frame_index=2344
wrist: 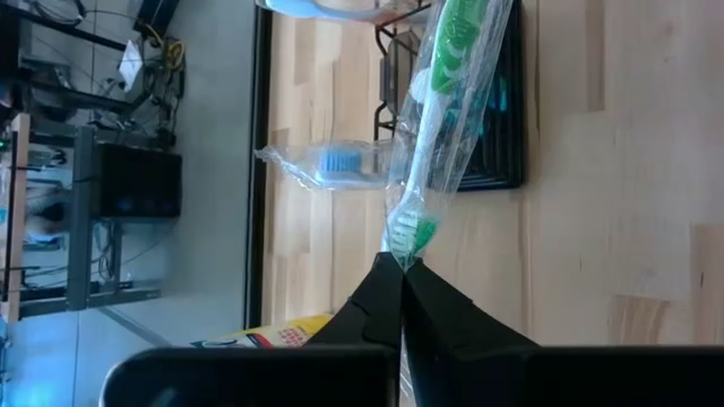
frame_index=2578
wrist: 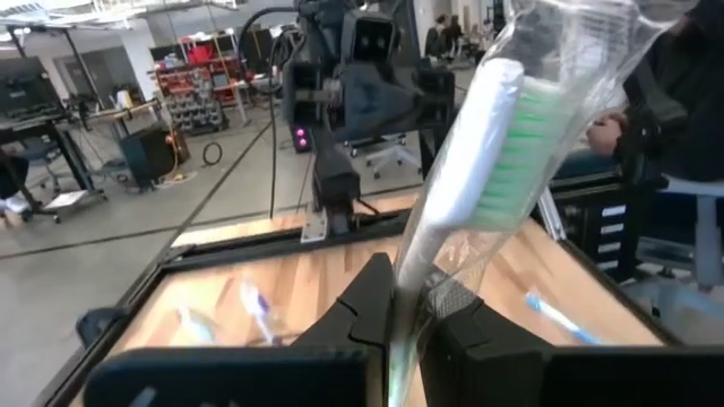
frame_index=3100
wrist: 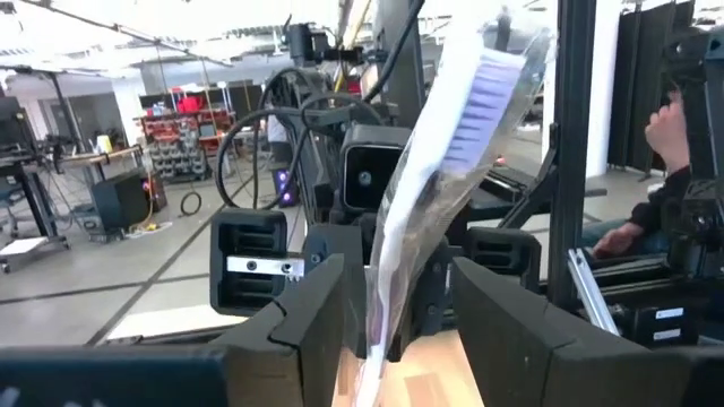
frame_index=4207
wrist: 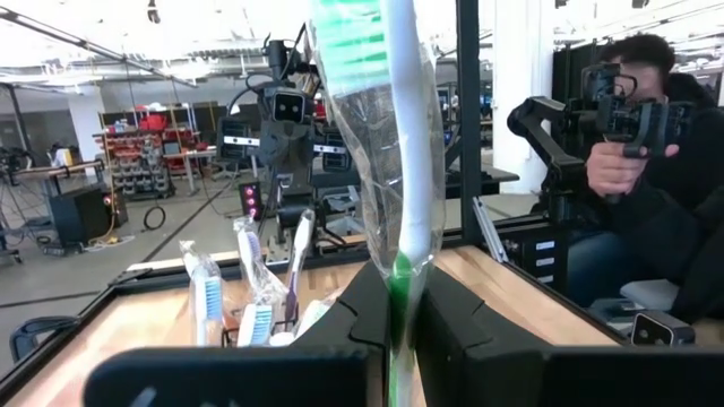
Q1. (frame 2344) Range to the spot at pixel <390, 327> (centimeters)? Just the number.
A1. 6.4

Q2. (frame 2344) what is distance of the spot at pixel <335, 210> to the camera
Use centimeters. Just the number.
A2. 47.3

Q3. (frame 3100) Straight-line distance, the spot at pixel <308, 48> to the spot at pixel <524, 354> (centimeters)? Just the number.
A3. 80.8

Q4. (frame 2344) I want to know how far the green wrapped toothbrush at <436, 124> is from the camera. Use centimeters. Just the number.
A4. 11.7

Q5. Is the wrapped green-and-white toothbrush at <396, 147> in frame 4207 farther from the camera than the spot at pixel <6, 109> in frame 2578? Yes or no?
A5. No

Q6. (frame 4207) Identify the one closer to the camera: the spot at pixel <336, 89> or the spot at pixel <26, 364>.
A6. spot at pixel <336, 89>

